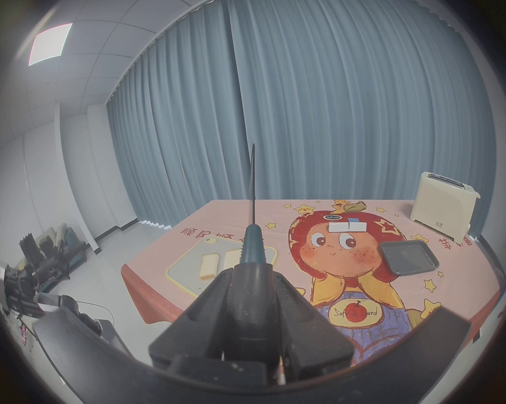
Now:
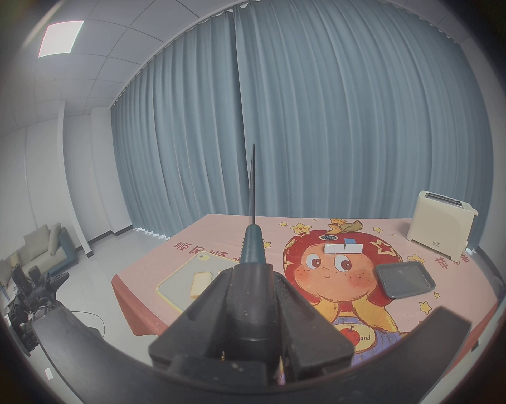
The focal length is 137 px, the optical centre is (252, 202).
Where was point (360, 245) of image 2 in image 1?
[364, 224]
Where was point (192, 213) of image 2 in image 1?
[195, 200]
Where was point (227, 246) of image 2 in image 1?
[233, 229]
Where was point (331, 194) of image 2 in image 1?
[334, 177]
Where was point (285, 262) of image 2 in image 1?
[291, 241]
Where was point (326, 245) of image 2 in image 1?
[331, 224]
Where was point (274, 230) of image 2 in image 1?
[279, 212]
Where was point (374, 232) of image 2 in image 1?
[377, 212]
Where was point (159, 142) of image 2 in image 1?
[158, 133]
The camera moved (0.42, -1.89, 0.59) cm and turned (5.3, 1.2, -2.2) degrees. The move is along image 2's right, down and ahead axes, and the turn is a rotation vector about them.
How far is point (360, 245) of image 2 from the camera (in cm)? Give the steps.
Same point in image 1: (364, 224)
Lens distortion: too large to triangulate
Depth ≈ 32.4 cm
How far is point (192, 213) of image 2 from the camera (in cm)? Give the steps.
Same point in image 1: (195, 200)
Lens distortion: small
Without the rotation = (195, 200) rotated by (-5.3, -1.2, 2.2) degrees = (191, 210)
Disparity in y = 210 - 213 = -3 px, too small to triangulate
Depth ≈ 161.5 cm
